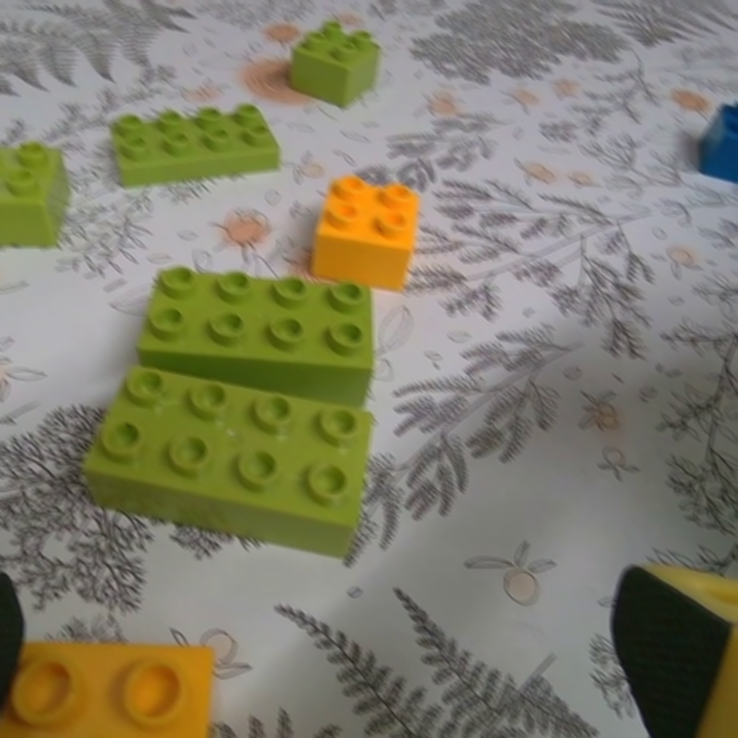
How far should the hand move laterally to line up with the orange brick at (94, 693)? 1.3 inches to the left
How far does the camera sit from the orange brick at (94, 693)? 3.6 inches
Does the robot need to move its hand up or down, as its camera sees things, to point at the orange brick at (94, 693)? Down
